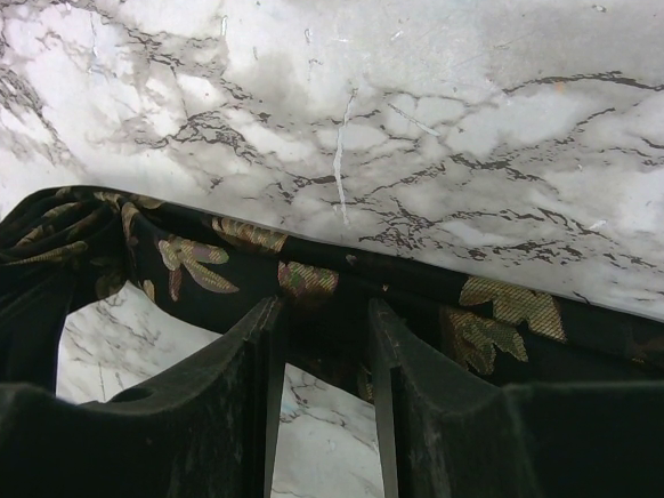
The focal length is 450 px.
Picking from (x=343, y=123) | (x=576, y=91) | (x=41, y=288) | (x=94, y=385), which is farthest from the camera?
(x=94, y=385)

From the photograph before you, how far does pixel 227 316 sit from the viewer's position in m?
0.164

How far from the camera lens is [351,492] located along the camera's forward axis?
187mm

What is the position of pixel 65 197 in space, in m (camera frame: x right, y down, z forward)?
(-0.123, -0.024, 0.207)

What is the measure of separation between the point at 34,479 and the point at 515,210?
0.118m

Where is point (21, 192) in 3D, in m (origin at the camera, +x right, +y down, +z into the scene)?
(-0.180, -0.033, 0.260)

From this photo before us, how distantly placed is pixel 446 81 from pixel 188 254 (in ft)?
0.338

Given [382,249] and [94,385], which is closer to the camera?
[382,249]

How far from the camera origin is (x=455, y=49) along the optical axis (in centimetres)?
12.0

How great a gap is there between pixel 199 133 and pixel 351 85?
7.0 centimetres

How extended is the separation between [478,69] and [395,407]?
9.0 cm

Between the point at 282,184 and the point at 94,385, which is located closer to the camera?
the point at 282,184

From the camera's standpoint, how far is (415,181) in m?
0.136

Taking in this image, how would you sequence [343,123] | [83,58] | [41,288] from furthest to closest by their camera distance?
[83,58], [41,288], [343,123]

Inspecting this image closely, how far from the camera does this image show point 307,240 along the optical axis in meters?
0.158

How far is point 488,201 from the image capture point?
4.96 inches

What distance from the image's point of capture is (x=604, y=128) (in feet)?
0.351

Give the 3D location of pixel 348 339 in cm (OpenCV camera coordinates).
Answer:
(0.6, 3.1, 15.2)

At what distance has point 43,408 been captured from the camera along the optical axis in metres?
0.038

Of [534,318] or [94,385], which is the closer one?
[534,318]

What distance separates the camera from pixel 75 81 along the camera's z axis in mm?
207

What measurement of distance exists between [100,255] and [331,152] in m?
0.111
